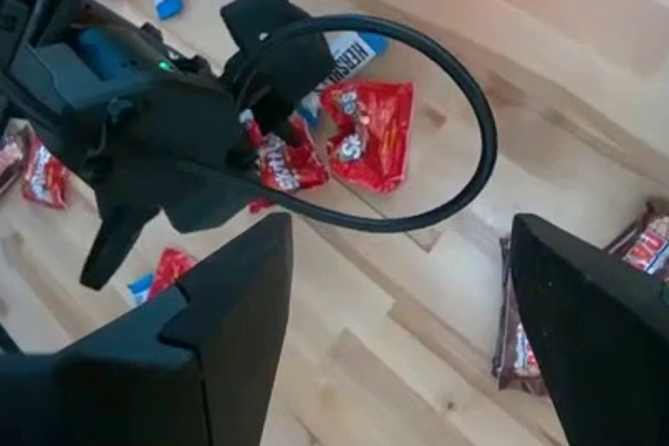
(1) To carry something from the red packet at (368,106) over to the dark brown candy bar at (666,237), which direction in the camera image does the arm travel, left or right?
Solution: Right.
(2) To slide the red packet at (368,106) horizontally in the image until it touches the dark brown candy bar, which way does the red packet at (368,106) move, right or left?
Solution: Right.
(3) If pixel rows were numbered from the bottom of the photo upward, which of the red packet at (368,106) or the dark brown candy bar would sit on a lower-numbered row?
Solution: The dark brown candy bar.
